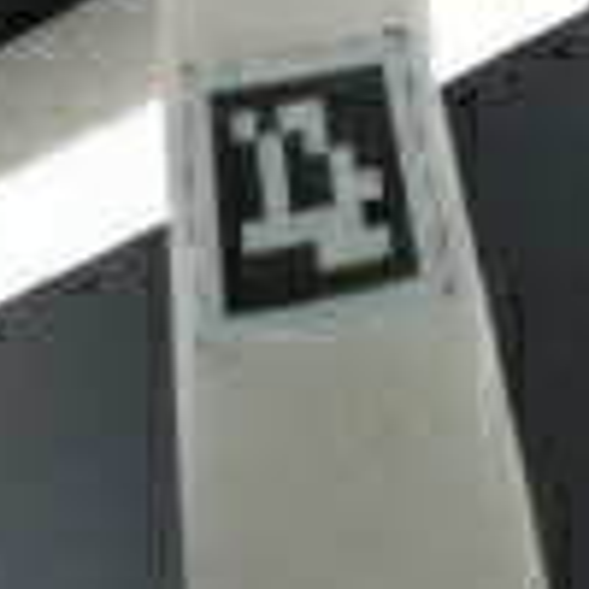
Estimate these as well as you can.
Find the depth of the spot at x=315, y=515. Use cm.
8.5 cm.
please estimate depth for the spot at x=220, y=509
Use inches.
3.4 in.
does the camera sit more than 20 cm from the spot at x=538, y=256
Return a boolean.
True
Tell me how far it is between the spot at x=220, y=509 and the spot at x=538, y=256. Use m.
0.212 m.
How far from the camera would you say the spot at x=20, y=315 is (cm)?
28.2 cm.
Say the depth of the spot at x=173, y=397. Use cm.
30.0 cm.
